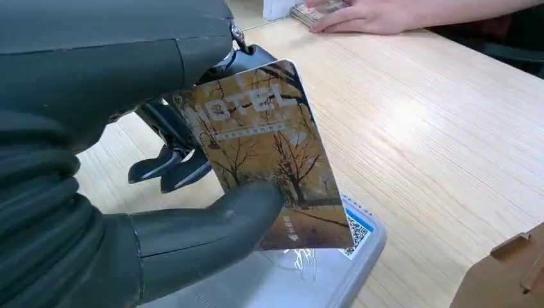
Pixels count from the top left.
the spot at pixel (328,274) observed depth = 12 cm
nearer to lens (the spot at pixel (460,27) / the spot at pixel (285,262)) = The spot at pixel (285,262)
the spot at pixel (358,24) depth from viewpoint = 33 cm
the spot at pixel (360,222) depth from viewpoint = 14 cm
